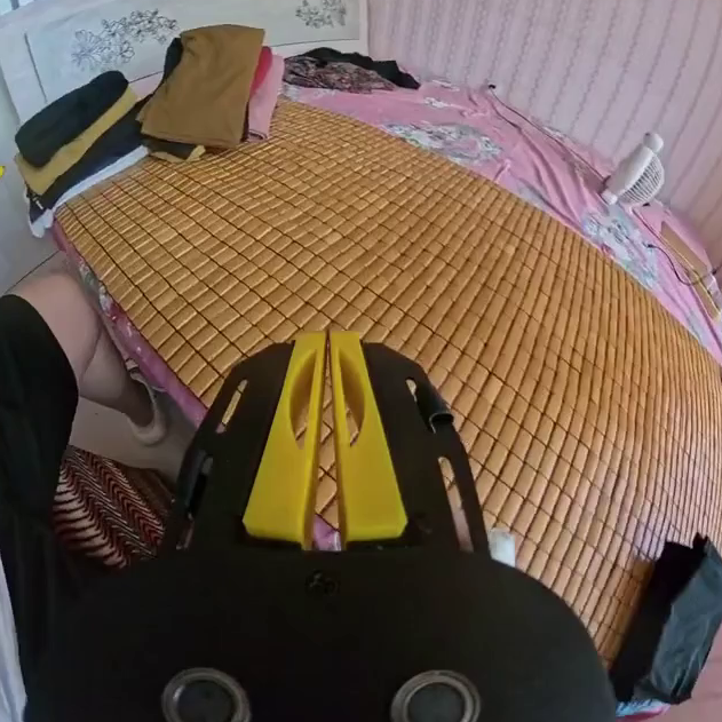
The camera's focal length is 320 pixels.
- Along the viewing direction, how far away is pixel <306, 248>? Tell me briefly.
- Around 19.3 in.
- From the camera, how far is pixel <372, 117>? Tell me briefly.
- Depth: 32.9 in.
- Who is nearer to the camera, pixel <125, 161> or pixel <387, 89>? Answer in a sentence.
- Pretty sure it's pixel <125, 161>.
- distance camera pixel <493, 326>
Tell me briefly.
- Maybe 18.7 in.
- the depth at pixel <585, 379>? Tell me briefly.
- Looks like 18.1 in.
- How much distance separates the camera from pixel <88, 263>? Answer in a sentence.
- The depth is 16.1 in.
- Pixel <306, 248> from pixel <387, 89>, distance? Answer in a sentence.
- They're about 42.0 in apart.
